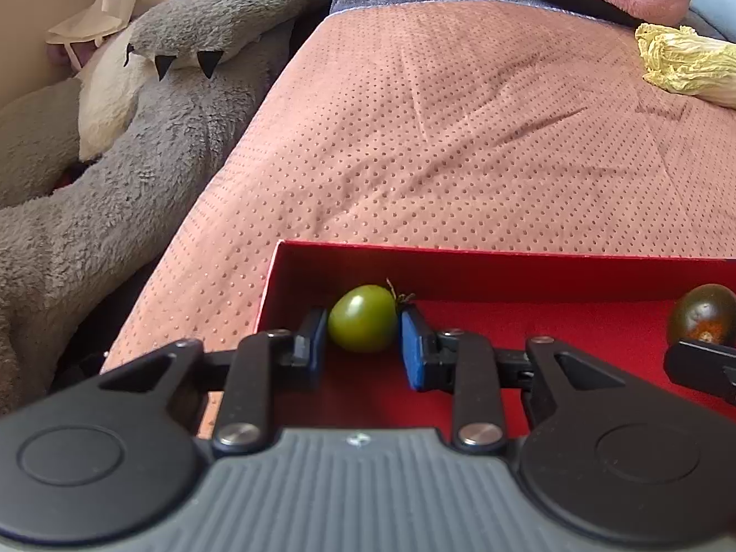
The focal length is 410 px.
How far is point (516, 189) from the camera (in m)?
0.231
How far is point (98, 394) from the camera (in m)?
0.063
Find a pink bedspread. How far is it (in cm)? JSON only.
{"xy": [466, 123], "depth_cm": 26.4}
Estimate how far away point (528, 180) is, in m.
0.237
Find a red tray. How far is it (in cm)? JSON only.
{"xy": [549, 270], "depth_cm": 16.8}
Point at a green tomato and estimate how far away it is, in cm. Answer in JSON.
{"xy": [363, 326], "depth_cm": 14.4}
